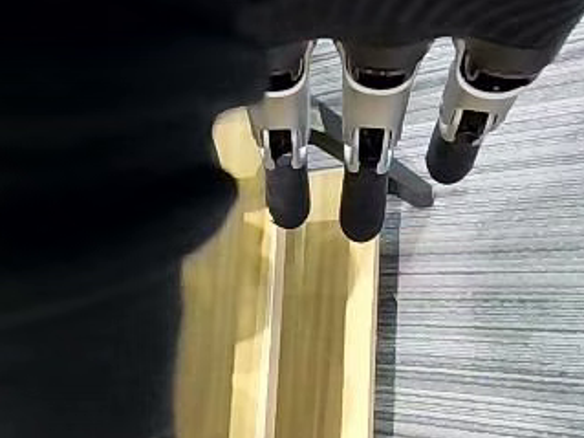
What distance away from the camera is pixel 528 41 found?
84mm

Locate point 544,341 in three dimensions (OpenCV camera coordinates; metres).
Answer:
(0.255, 0.124, 0.531)

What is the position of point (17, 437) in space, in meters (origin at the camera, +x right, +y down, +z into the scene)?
(-0.025, 0.020, 0.051)

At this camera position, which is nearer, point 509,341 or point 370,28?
point 370,28

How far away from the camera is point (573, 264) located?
20.80 inches

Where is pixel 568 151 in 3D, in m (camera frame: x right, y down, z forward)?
(0.285, -0.069, 0.551)

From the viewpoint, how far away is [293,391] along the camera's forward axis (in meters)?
0.554

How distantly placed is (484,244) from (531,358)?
0.128 meters

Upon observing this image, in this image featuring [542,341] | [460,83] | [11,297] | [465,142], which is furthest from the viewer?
[542,341]

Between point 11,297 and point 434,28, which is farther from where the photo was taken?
point 434,28

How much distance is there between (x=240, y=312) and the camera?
407mm

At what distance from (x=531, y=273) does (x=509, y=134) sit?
15.4cm

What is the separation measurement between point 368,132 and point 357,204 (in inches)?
1.35

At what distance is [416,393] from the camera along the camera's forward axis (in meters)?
0.597

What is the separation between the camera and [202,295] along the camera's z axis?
410 mm

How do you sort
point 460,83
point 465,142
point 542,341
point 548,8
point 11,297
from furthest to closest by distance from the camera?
1. point 542,341
2. point 465,142
3. point 460,83
4. point 548,8
5. point 11,297

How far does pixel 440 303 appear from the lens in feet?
1.971

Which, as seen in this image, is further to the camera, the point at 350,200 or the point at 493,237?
the point at 493,237

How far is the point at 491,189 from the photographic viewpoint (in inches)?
23.22

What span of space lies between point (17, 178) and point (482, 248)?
23.08 inches

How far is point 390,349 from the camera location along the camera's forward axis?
625 millimetres

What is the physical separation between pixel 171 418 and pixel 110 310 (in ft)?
0.063

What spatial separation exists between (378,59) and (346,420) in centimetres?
48.6
